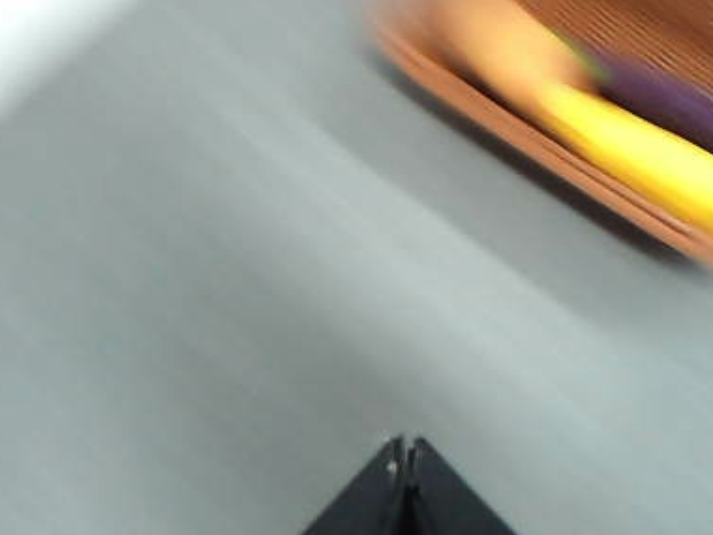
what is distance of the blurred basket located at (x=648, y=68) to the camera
About 21.6 in
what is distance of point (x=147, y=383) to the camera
About 22.4 in
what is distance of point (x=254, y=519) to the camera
About 19.9 in
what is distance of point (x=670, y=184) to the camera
About 19.2 in
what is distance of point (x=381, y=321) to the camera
About 21.6 in
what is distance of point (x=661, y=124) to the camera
About 20.5 in
